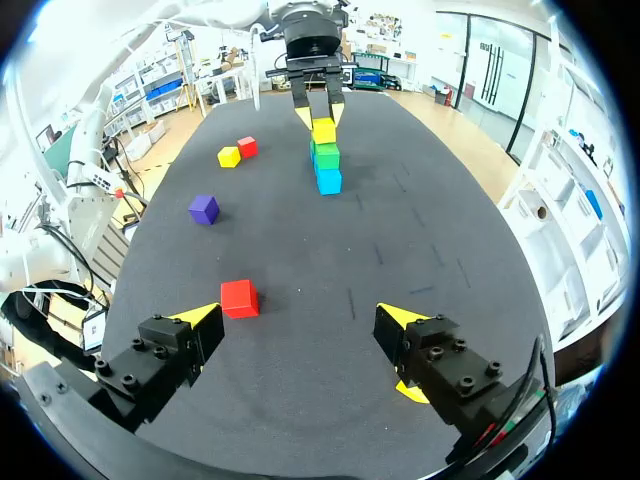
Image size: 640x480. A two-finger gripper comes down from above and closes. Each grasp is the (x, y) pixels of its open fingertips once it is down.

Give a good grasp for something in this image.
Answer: [[186, 213], [231, 206]]

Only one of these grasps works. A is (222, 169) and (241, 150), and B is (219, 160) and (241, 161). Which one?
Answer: B

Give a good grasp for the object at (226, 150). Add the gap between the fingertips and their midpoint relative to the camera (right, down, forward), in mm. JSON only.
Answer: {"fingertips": [[217, 162], [240, 162]], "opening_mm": 53, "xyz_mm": [-148, -135, 371]}

